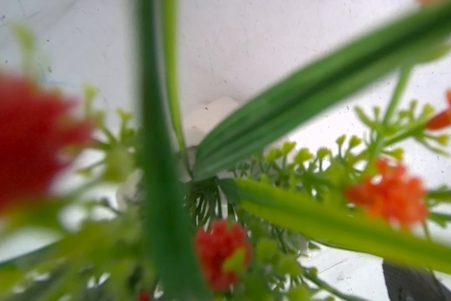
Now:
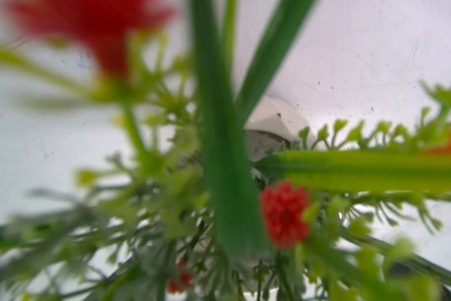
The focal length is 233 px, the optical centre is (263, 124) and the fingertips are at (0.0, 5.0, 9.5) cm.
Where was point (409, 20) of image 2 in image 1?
[379, 18]
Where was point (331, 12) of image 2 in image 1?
[301, 13]
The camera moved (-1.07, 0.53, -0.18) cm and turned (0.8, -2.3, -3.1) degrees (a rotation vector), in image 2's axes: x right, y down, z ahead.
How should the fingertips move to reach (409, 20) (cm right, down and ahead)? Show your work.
Match in image 1: (379, 18)
Lens distortion: small
Without the rotation = (379, 18) rotated by (-0.8, 2.3, 3.1) degrees = (396, 26)
Shift in x = 396 - 409 = -13 px
Pixels from centre = 396 - 263 = 133 px
Depth = (focal length * move right - pixels from centre * move ahead) / shift = (233 * (-1.07) - 133 * (-0.18)) / (-13) = (-249.31 - (-23.94)) / (-13) = -225.37 / (-13) = 17.3 cm
Right of the camera ≈ 10.9 cm
Down from the camera ≈ -7.2 cm
Offset = (right, down, depth) - fingertips = (10.9, -7.2, 17.3) - (0.0, 5.0, 9.5) = (10.9, -12.2, 7.8) cm
Between the fingers? no
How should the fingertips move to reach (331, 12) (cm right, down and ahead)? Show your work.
Match in image 1: (301, 13)
Lens distortion: small
Without the rotation = (301, 13) rotated by (-0.8, 2.3, 3.1) degrees = (316, 19)
Shift in x = 316 - 331 = -15 px
Pixels from centre = 316 - 263 = 53 px
Depth = (focal length * move right - pixels from centre * move ahead) / shift = (233 * (-1.07) - 53 * (-0.18)) / (-15) = (-249.31 - (-9.54)) / (-15) = -239.77 / (-15) = 16.0 cm
Right of the camera ≈ 4.6 cm
Down from the camera ≈ -7.2 cm
Offset = (right, down, depth) - fingertips = (4.6, -7.2, 16.0) - (0.0, 5.0, 9.5) = (4.6, -12.2, 6.5) cm
Between the fingers? no
